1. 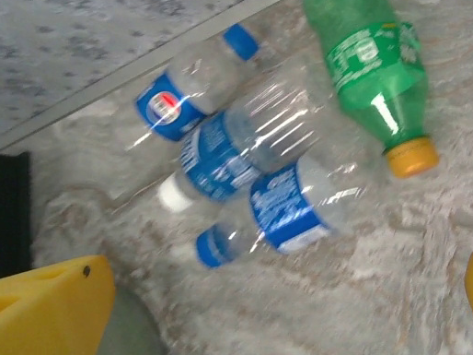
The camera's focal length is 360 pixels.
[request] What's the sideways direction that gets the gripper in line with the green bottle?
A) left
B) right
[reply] B
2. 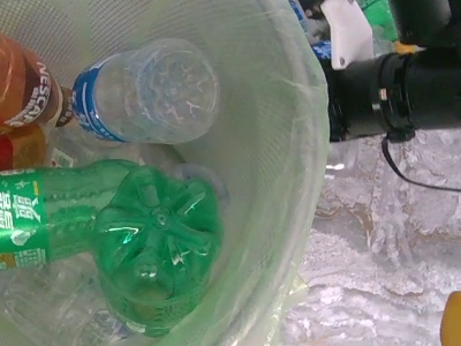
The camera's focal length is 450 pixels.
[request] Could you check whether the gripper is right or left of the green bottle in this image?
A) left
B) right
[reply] B
